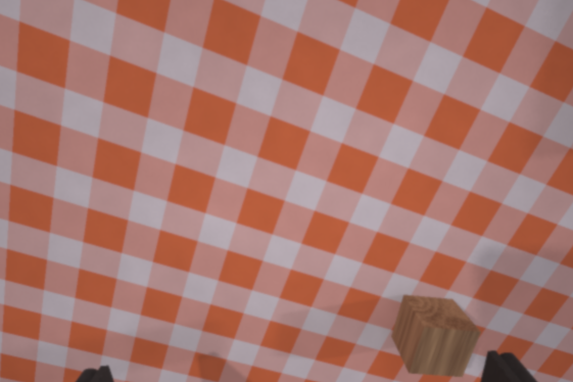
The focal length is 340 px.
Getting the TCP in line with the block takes 45 millimeters right and 2 millimeters up.
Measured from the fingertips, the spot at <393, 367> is 61 millimeters away.
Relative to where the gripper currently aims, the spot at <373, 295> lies 29 millimeters right and 5 millimeters up.
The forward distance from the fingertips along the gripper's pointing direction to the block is 15 millimeters.
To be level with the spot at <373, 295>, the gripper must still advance 35 millimeters.
